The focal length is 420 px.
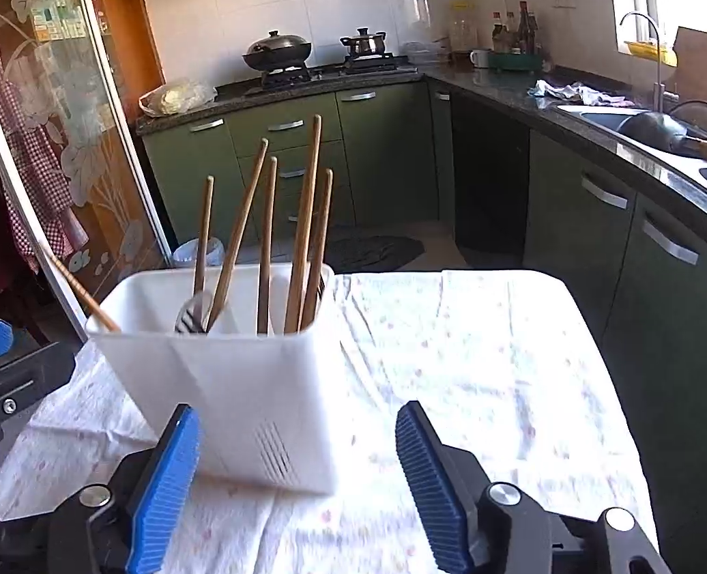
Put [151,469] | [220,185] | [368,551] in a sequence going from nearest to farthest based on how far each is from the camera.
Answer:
[151,469]
[368,551]
[220,185]

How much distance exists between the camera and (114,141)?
4.722ft

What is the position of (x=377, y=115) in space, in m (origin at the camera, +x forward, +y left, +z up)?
(1.703, -0.117, 0.732)

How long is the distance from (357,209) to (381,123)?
1.383 ft

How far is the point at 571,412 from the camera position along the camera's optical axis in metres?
0.307

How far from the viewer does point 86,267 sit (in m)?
1.165

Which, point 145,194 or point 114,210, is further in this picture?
point 145,194

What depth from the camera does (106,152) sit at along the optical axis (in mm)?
1364

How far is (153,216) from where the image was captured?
1746mm

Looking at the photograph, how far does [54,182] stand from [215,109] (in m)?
0.800

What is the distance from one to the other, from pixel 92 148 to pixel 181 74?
37.35 inches

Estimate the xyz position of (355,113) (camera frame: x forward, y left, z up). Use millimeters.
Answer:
(1689, -27, 736)

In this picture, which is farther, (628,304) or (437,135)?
(437,135)

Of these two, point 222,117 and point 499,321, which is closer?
point 499,321

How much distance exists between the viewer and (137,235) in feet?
5.176

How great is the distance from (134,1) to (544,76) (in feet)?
6.530

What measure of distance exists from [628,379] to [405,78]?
144.7 cm

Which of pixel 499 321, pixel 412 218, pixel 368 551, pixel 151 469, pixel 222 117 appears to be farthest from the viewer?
pixel 412 218

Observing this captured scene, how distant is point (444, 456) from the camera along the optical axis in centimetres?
9.3

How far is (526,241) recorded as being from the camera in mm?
1067

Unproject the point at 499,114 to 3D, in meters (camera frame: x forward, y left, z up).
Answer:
(1.039, -0.412, 0.470)

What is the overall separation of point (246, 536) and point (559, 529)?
245mm

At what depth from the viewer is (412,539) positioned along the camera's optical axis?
0.792ft
